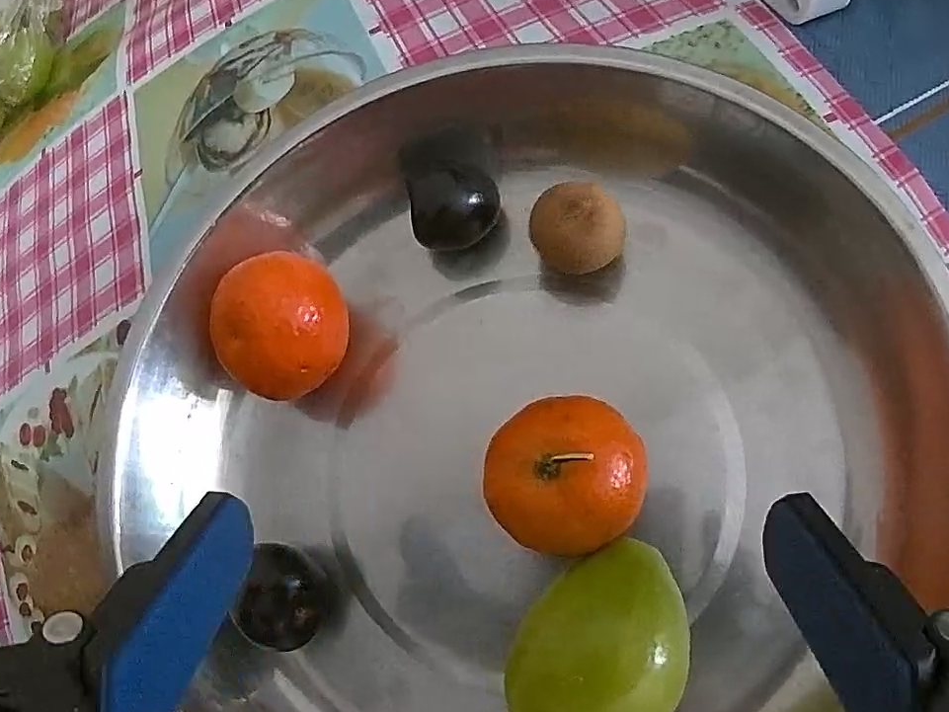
[request] The green mango doesn't move. Which way, right or left, does the metal bowl @ <883, 197> need to travel in the image to reach it?
[reply] left
[request] The metal bowl @ <883, 197> won't move. To reach it, does the green mango go up or down in the image?
[reply] up
[request] width of the small brown fruit @ <576, 229> less than 1cm? Yes or no?
[reply] no
[request] On the screen, which way vertically is the small brown fruit @ <576, 229> from the green mango? Up or down?
[reply] up
[request] Hey, can you tell me whether the small brown fruit @ <576, 229> is closer to the camera or farther from it than the green mango?
[reply] farther
[request] With the metal bowl @ <883, 197> as the reference, is the small brown fruit @ <576, 229> to its left or right in the image?
[reply] left
